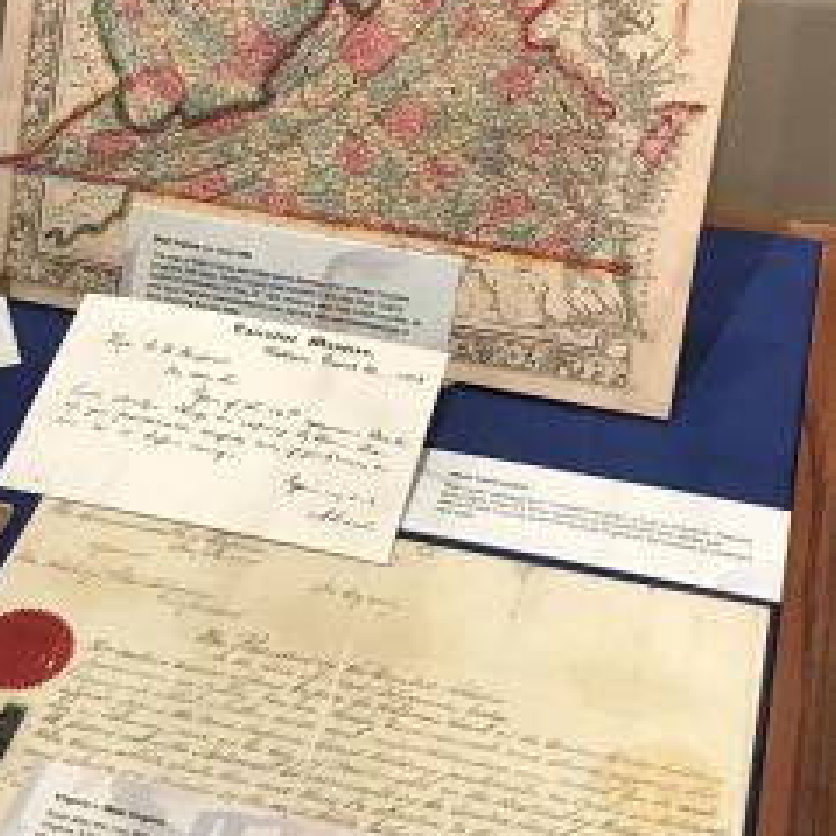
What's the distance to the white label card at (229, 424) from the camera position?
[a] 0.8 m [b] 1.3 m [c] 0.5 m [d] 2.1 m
[b] 1.3 m
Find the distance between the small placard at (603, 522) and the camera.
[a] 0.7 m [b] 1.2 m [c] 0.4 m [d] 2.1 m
[b] 1.2 m
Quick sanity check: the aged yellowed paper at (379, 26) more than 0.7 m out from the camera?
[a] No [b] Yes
[b] Yes
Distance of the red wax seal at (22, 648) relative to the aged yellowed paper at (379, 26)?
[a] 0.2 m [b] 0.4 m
[b] 0.4 m
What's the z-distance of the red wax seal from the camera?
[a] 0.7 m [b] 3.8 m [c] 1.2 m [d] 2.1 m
[c] 1.2 m
